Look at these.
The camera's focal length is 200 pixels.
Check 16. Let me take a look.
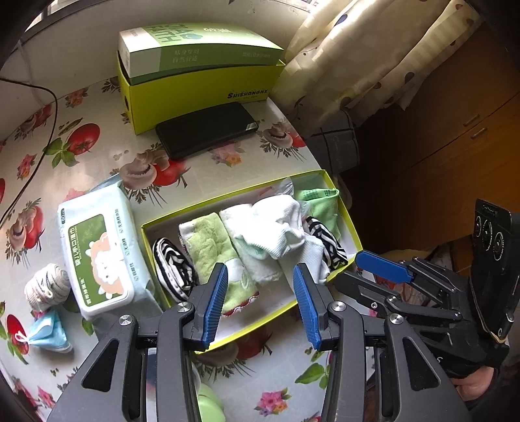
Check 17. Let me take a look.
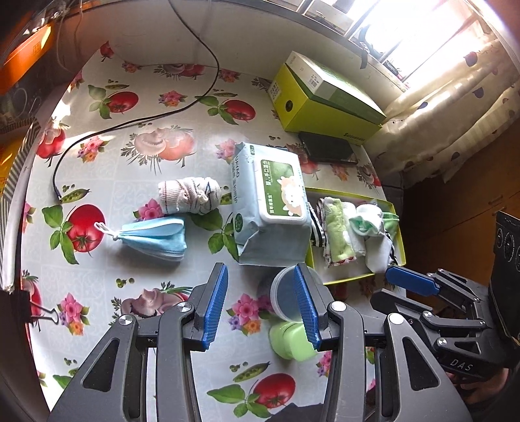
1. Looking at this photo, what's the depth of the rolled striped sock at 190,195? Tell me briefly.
Estimated at 23.0 centimeters.
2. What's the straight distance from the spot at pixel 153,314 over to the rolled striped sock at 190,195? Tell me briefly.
Approximately 15.6 centimeters.
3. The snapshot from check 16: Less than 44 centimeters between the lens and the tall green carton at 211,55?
Yes
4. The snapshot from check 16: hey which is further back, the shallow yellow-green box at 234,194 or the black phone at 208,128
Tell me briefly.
That would be the black phone.
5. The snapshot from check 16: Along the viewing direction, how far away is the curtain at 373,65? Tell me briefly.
Estimated at 29.3 centimeters.
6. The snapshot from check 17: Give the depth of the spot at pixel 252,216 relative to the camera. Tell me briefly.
I'd say 23.1 centimeters.
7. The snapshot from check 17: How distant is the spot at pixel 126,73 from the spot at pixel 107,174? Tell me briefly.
That's roughly 28.1 centimeters.
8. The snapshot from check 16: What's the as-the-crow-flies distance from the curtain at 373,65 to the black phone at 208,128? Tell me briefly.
Just about 39.3 centimeters.
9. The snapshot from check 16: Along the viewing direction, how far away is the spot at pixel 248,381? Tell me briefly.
Roughly 20.3 centimeters from the viewpoint.
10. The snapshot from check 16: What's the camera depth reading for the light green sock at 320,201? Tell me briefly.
Roughly 28.2 centimeters.
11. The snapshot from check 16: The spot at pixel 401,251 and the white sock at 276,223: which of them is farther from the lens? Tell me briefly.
The spot at pixel 401,251 is further away.
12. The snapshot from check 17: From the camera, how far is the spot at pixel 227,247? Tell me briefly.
About 26.7 centimeters.
